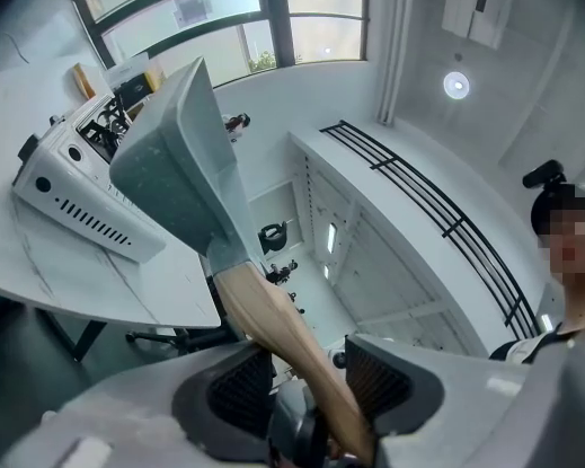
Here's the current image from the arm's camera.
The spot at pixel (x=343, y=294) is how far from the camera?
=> 5.80 m
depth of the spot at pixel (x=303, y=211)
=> 5.32 m
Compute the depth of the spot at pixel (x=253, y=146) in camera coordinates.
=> 3.17 m
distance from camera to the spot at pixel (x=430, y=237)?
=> 1.76 m
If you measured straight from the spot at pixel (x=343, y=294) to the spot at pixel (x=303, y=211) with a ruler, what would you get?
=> 3.33 m
